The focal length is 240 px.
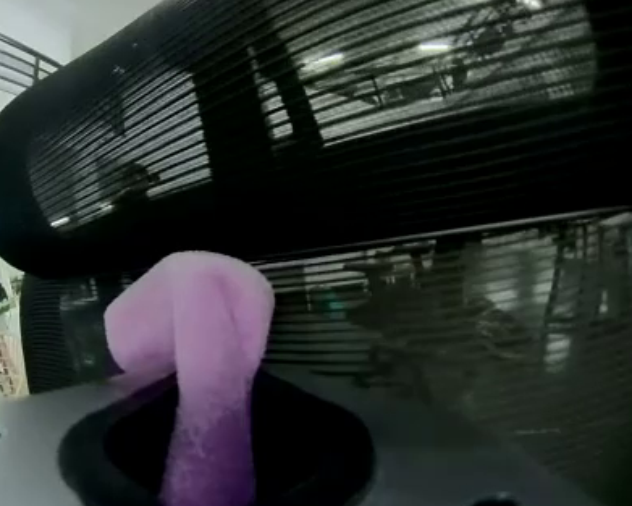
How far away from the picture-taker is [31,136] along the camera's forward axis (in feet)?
0.204

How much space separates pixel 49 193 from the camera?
7.5cm

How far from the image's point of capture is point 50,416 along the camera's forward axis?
3.3 centimetres

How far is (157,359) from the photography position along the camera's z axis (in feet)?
0.274

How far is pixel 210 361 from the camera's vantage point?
77mm

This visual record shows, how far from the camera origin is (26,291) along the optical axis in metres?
0.107

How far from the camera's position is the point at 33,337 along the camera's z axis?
0.352 feet

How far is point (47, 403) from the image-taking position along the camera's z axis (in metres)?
0.036
